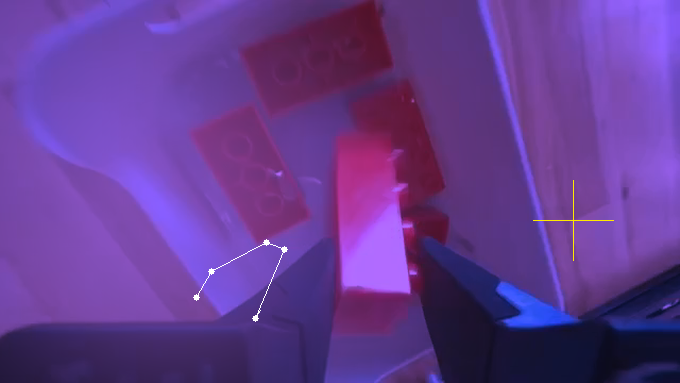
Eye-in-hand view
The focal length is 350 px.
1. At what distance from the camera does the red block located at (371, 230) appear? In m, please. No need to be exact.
approximately 0.10 metres
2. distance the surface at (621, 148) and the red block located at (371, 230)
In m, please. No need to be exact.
approximately 0.23 metres
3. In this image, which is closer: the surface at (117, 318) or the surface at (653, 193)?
the surface at (117, 318)
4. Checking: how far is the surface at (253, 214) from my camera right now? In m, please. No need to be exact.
approximately 0.17 metres
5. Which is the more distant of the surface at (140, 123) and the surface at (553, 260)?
the surface at (553, 260)
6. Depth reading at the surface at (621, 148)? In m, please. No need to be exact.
approximately 0.24 metres
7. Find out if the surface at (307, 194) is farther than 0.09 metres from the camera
yes
